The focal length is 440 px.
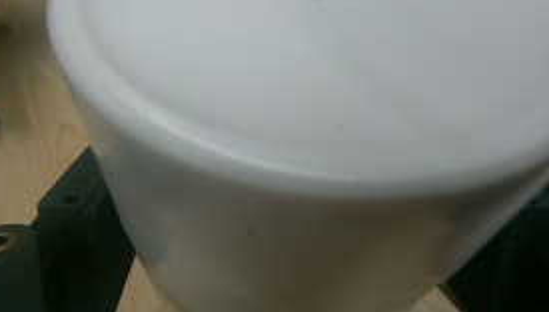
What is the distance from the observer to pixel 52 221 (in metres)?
0.069

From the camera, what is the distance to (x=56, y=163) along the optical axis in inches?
9.10

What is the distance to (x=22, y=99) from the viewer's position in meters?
0.255

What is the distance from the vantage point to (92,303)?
0.074 metres

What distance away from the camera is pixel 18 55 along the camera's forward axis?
277 mm

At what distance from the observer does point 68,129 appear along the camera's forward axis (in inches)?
9.64

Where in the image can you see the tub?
(316, 115)
